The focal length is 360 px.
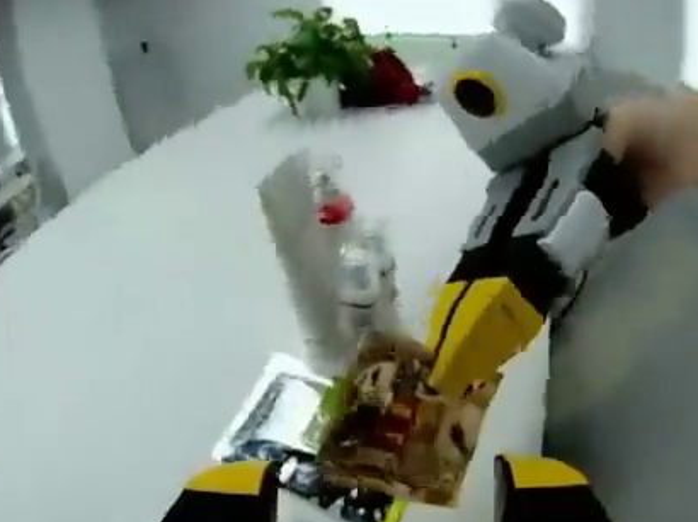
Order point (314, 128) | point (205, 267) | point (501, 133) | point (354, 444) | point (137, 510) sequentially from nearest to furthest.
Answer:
point (354, 444) < point (501, 133) < point (137, 510) < point (205, 267) < point (314, 128)

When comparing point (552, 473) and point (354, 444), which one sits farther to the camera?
point (354, 444)

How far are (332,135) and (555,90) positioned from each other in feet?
2.594

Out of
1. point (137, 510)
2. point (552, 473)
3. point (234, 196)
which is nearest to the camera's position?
point (552, 473)

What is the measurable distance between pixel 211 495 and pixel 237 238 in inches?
18.93

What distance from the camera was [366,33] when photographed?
210.1cm

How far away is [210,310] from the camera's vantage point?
0.406 meters

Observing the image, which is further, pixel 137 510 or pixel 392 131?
pixel 392 131

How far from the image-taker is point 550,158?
5.91 inches

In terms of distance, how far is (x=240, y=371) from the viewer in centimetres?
33.2

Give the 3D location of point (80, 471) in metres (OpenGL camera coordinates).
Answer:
(-0.273, -0.199, -0.238)

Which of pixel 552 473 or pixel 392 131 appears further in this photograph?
pixel 392 131

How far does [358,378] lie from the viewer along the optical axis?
125mm

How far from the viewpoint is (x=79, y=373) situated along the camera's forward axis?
341 millimetres

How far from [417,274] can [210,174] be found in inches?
22.37

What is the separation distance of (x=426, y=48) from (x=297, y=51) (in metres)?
1.521

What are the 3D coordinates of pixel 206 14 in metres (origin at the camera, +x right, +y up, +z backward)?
(-1.144, 1.998, -2.231)

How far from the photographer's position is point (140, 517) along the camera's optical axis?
209mm

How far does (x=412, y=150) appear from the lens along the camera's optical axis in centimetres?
73.7

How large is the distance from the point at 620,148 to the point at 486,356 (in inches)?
4.92

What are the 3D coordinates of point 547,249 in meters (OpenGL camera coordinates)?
(0.073, 0.006, -0.119)

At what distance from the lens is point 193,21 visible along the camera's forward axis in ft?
7.486

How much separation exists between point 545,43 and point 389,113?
0.922 meters
